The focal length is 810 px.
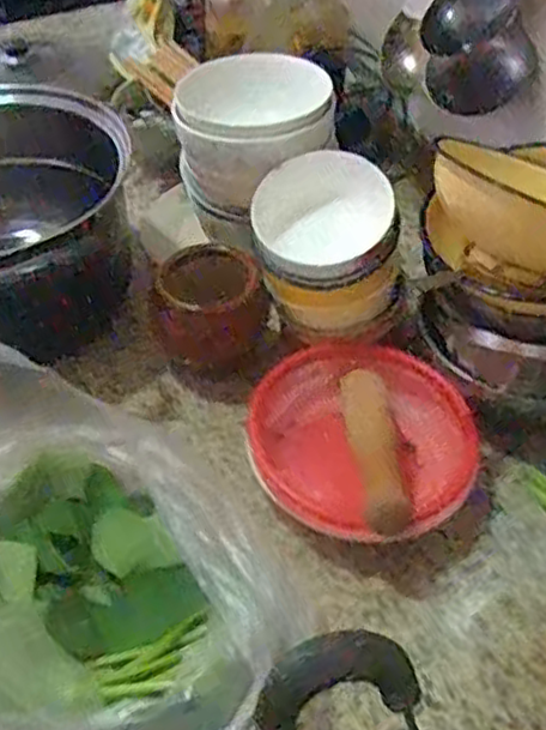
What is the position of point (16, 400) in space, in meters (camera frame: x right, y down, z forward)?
(-0.198, 0.028, 0.612)

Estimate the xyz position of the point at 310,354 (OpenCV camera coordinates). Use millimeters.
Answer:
(32, -10, 700)

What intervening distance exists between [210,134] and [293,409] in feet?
0.824

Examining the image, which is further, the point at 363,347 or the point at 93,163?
the point at 93,163

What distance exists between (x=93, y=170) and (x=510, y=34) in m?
0.478

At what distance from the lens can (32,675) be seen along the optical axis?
1.580ft

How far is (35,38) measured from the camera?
47.37 inches

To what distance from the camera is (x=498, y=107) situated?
0.735 m

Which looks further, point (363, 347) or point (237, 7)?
point (237, 7)

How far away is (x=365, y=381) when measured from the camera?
70.1cm

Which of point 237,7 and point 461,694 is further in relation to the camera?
point 237,7

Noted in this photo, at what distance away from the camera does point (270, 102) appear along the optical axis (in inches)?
27.63

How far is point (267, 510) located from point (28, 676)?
244 mm

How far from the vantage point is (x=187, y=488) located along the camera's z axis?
0.602m

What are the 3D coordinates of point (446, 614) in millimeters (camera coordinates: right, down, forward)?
(124, 178, 607)

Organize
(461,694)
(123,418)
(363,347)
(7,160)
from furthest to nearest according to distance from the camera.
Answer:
(7,160)
(363,347)
(123,418)
(461,694)

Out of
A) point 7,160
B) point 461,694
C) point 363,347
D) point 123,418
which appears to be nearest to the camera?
point 461,694

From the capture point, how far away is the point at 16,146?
87.5 centimetres

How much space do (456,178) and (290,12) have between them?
40.8 centimetres

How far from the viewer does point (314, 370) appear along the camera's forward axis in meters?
0.702

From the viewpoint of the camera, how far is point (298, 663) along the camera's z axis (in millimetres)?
442

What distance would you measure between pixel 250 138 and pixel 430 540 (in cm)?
36.1

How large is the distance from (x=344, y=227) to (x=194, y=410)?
0.725 ft
